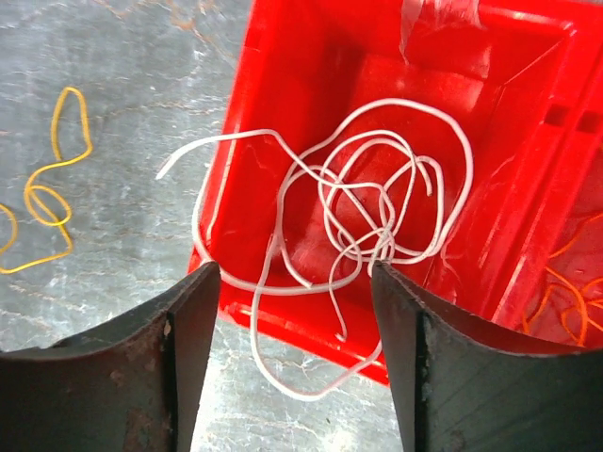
Input: In the actual world, the surface at (338, 411) is how far from the red plastic tray at (311, 85)?
a: 100 mm
b: 205 mm
Output: b
Input: Please report the distance between the lens and the red plastic tray at (311, 85).
a: 371 mm
b: 197 mm
Output: b
Input: Which object has the greater depth, the surface at (180, 388) or the surface at (508, 226)?
a: the surface at (180, 388)
b: the surface at (508, 226)
Output: b
Input: Which has the larger depth value, the surface at (356, 96) or the surface at (537, 278)?
a: the surface at (537, 278)
b: the surface at (356, 96)
Output: b
